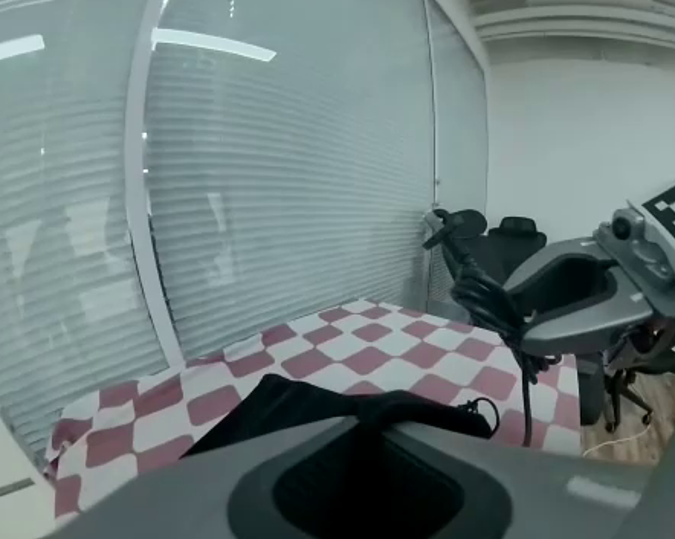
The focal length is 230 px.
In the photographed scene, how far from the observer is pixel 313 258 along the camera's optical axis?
0.625m

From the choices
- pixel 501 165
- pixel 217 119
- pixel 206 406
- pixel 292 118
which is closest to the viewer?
pixel 206 406

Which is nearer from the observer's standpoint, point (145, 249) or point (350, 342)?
point (145, 249)

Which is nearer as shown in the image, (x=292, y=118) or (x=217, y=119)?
(x=217, y=119)

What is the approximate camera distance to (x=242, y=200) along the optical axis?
18.77 inches

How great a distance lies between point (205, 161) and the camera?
41.1 cm

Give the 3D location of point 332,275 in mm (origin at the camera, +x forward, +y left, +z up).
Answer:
(680, 16, -18)

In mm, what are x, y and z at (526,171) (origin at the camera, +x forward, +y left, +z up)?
(1474, -1489, 847)

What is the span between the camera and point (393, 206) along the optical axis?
83.3cm

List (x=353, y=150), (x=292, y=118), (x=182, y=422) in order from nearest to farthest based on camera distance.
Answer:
(x=182, y=422)
(x=292, y=118)
(x=353, y=150)

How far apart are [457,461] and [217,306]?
1.671 ft

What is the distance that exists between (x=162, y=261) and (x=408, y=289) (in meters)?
0.902

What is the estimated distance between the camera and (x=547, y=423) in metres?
0.193

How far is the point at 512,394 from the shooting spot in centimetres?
26.2

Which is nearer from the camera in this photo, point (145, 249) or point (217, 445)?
point (217, 445)

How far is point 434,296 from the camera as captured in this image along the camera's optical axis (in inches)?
47.09

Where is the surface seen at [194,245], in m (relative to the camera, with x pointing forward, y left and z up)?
(0.422, 0.280, 0.053)

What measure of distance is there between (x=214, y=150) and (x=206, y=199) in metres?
0.100

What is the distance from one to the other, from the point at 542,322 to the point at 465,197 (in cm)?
146.5

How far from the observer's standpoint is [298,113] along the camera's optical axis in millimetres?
526

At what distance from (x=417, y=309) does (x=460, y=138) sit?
1.044m

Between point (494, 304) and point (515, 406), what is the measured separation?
243mm

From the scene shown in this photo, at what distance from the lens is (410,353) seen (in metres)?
0.410
